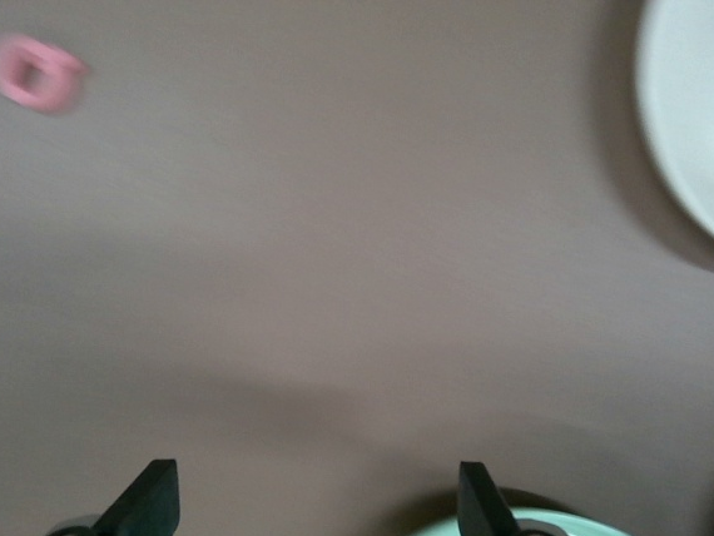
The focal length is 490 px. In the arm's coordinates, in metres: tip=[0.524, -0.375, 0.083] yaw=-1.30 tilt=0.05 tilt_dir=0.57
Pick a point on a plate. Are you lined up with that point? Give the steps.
Plate: at (690, 46)
Where the gripper would land: (331, 416)
Gap right in the picture ≈ 0.175 m
Gap up in the picture ≈ 0.179 m
Picture right, in the arm's axes = (cos(yaw), sin(yaw)) = (cos(-1.30), sin(-1.30)) = (0.267, -0.964)
Picture up, in the arm's axes = (-sin(yaw), cos(yaw)) = (0.964, 0.267)
Move = gap right × picture right + gap up × picture up = 0.175 × (0.267, -0.964) + 0.179 × (0.964, 0.267) = (0.219, -0.121) m
New position = tip + move = (0.524, -0.375) + (0.219, -0.121) = (0.743, -0.496) m
Distance to move = √(0.219² + (-0.121)²) = 0.250 m
Lined up (within 0.02 m)? 0.250 ≥ 0.02, so no
